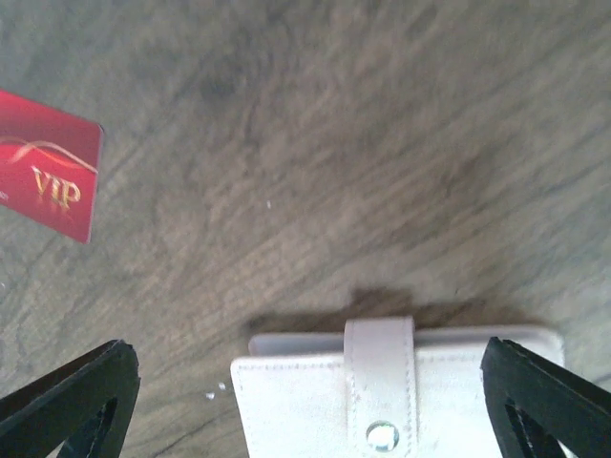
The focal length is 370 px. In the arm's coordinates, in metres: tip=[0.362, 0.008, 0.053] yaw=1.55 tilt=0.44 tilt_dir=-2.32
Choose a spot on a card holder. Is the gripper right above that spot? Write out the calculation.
Card holder: at (378, 390)
Spot straight below the gripper: (346, 310)
Gap right in the picture ≈ 0.014 m
Gap up in the picture ≈ -0.018 m
Picture right, in the arm's axes = (cos(yaw), sin(yaw)) = (cos(1.55), sin(1.55)) = (0.021, 1.000)
Picture up, in the arm's axes = (-sin(yaw), cos(yaw)) = (-1.000, 0.021)
Move = gap right · picture right + gap up · picture up = 0.014 · (0.021, 1.000) + (-0.018) · (-1.000, 0.021) = (0.018, 0.014) m
Target = tip + move = (0.362, 0.008) + (0.018, 0.014) = (0.380, 0.022) m
Length of the move = √(0.018² + 0.014²) = 0.023 m
Lined up (within 0.02 m)? 0.023 ≥ 0.02, so no
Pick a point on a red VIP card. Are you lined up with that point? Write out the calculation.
Red VIP card: at (50, 147)
Spot straight below the gripper: (346, 310)
Gap right in the picture ≈ -0.136 m
Gap up in the picture ≈ 0.060 m
Picture right, in the arm's axes = (cos(yaw), sin(yaw)) = (cos(1.55), sin(1.55)) = (0.021, 1.000)
Picture up, in the arm's axes = (-sin(yaw), cos(yaw)) = (-1.000, 0.021)
Move = gap right · picture right + gap up · picture up = -0.136 · (0.021, 1.000) + 0.060 · (-1.000, 0.021) = (-0.063, -0.135) m
Target = tip + move = (0.362, 0.008) + (-0.063, -0.135) = (0.299, -0.127) m
Length of the move = √((-0.063)² + (-0.135)²) = 0.149 m
Lined up (within 0.02 m)? 0.149 ≥ 0.02, so no
